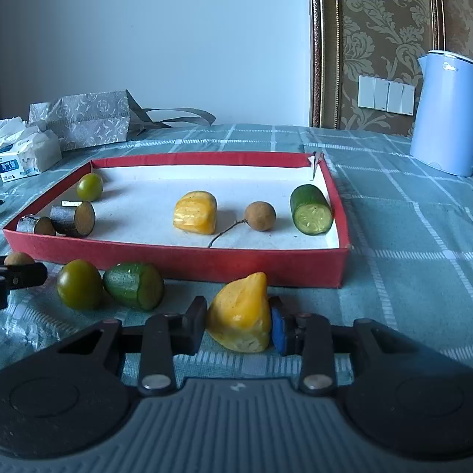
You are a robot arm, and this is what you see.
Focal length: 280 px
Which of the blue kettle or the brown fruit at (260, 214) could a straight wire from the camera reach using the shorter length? the brown fruit
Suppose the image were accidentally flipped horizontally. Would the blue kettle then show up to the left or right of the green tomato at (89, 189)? left
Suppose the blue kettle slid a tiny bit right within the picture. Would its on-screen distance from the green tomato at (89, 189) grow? yes
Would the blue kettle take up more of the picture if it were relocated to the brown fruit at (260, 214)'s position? yes
